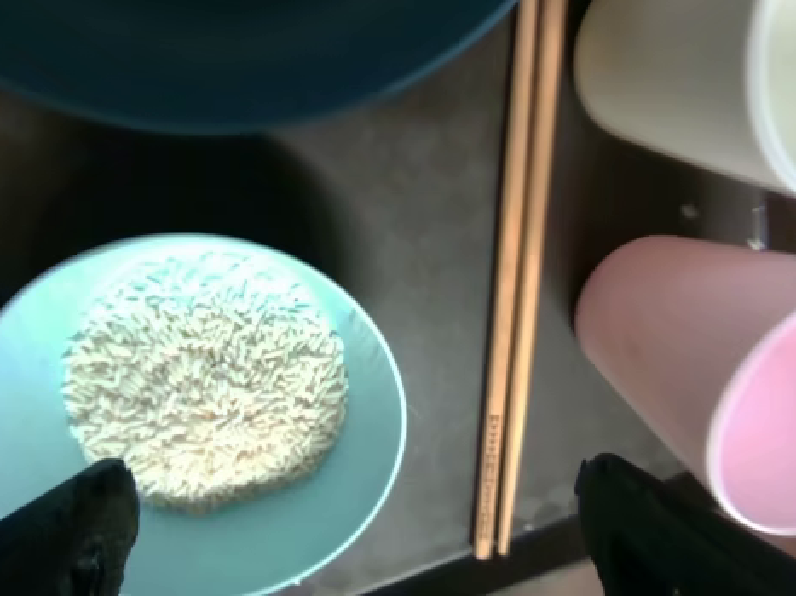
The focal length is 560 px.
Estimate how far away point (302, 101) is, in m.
0.134
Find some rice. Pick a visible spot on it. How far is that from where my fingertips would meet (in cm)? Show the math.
Where the fingertips would meet: pixel (348, 486), depth ≈ 9.5 cm
Rice: pixel (203, 389), depth ≈ 19.2 cm
Forward = object depth − fingertip depth = 19.2 − 9.5 = 9.7 cm
Right of the fingertips ≈ -5.1 cm
Down from the fingertips ≈ 0.0 cm
Total distance = √(forward² + right² + down²) = √(9.7² + (-5.1)² + 0.0²) = 11.0 cm
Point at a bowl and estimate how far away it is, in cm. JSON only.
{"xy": [244, 550], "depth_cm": 18.7}
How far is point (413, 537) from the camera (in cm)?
23.9
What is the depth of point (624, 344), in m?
0.178
